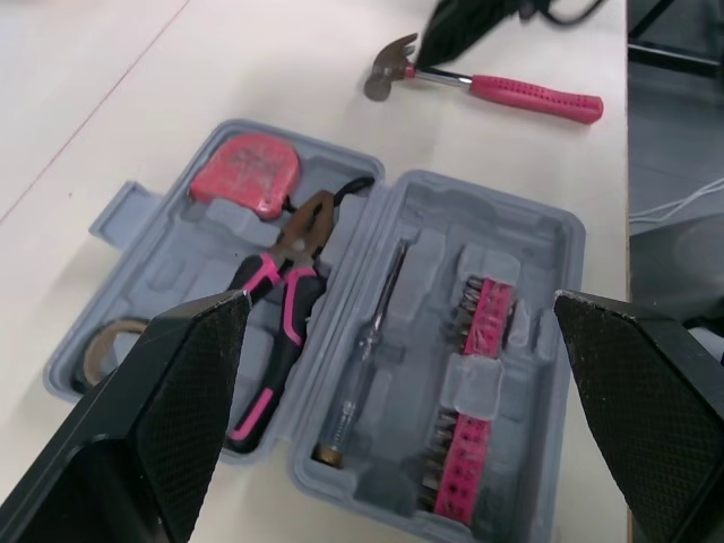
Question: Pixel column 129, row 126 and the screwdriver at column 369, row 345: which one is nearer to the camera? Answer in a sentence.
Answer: Between pixel column 129, row 126 and the screwdriver at column 369, row 345, the one closer to the camera is the screwdriver at column 369, row 345.

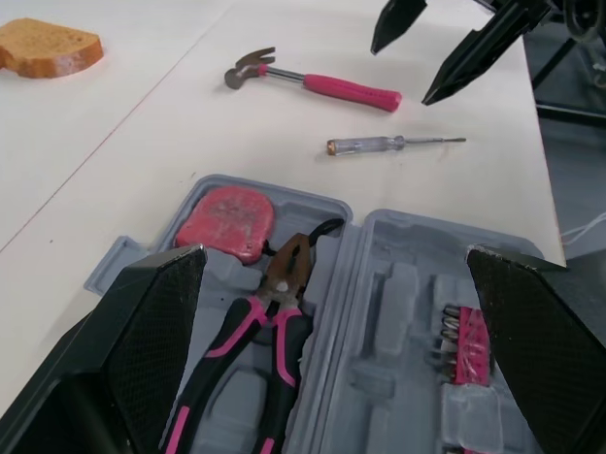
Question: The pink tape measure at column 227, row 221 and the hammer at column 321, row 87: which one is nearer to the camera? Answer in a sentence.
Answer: Between the pink tape measure at column 227, row 221 and the hammer at column 321, row 87, the one closer to the camera is the pink tape measure.

